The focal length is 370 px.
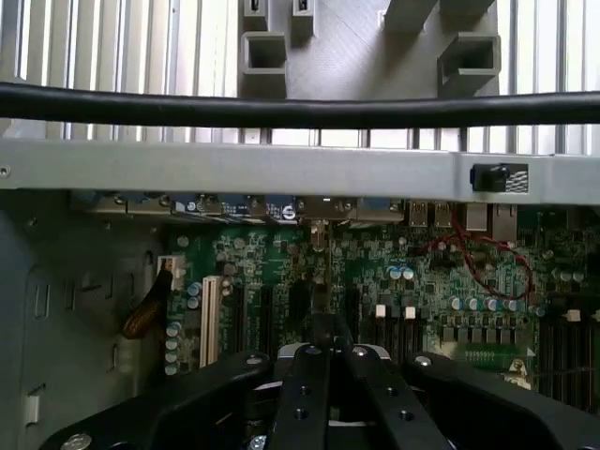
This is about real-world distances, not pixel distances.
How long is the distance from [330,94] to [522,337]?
0.23 meters

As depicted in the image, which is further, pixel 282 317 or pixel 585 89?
pixel 585 89

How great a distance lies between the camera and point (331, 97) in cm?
29.0

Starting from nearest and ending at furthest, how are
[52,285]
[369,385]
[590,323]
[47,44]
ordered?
[369,385]
[52,285]
[590,323]
[47,44]

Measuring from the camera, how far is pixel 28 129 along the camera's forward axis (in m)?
0.15

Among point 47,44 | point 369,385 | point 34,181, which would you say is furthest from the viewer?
point 47,44

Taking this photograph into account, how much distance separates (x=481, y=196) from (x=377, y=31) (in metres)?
0.22

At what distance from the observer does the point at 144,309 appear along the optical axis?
0.673 ft

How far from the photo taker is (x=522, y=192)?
123 millimetres

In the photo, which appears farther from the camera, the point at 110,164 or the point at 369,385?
the point at 110,164

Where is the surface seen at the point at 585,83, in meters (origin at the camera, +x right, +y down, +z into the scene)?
(0.234, -0.119, 0.299)

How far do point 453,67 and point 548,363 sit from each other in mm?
233

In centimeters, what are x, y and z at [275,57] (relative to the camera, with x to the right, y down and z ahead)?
(-1.8, -12.8, 27.4)

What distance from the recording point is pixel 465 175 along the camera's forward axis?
123mm

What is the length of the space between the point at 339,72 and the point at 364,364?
0.25m

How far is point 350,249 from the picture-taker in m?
0.27

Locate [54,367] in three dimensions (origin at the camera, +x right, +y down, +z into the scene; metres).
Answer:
(-0.109, 0.062, 0.162)

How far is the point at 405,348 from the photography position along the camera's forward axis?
0.27 m

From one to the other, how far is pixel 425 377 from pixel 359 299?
16.7 centimetres

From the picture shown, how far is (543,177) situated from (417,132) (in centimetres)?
18.4

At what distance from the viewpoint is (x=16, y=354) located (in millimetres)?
140

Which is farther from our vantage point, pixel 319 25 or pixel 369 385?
pixel 319 25

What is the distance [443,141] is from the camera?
11.66 inches
